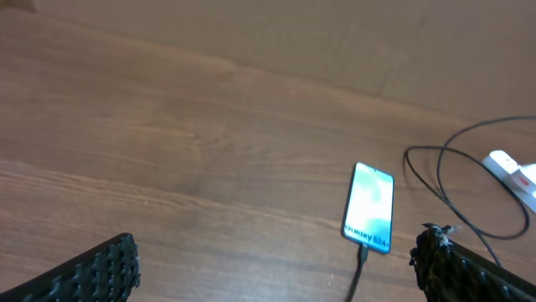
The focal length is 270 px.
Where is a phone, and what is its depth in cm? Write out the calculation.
Location: (367, 221)
Edges: (347, 202), (392, 212)
Span in the image = sqrt((392 - 347)**2 + (212 - 202)**2) = 46 px
Real span ~ 7.8 cm
Depth = focal length * real span / span in the image = 270 * 7.8 / 46 = 45.8 cm
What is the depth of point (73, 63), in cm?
51.7
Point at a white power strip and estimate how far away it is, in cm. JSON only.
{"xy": [499, 163], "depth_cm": 57.2}
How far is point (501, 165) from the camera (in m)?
0.57
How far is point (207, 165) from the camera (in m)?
0.44
